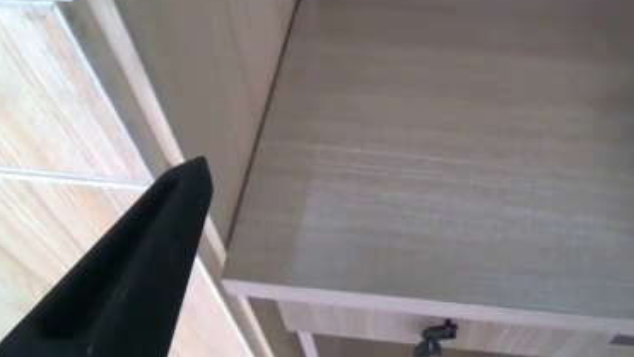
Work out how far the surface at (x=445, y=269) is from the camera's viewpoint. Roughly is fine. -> 415 mm
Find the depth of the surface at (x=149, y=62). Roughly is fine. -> 289 mm
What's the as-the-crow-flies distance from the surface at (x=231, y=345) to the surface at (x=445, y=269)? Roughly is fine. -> 268 mm
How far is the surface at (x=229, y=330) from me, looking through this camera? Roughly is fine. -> 538 mm
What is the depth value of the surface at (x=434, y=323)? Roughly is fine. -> 469 mm
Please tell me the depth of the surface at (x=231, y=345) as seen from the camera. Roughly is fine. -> 583 mm
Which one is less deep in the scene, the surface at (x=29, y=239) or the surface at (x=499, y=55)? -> the surface at (x=29, y=239)
